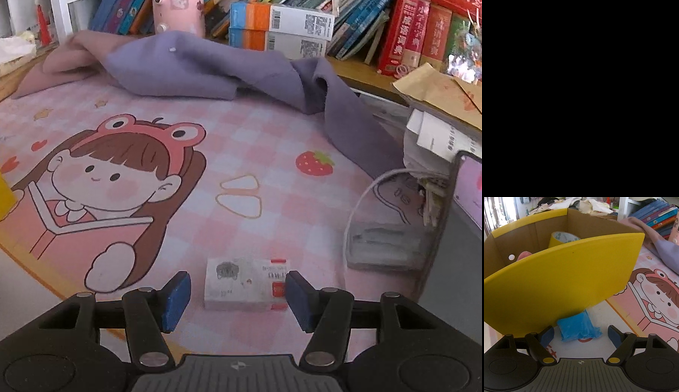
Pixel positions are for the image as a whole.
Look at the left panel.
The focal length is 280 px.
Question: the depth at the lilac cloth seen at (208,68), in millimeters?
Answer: around 338 millimeters

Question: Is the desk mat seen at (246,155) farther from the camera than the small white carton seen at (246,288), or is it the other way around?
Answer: the desk mat

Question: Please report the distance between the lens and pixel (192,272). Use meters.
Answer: around 0.184 meters

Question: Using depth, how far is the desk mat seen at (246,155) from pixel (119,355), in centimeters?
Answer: around 20.5 centimeters

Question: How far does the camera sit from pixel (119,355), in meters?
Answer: around 0.137 meters

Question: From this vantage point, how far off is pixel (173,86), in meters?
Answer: around 0.340 meters

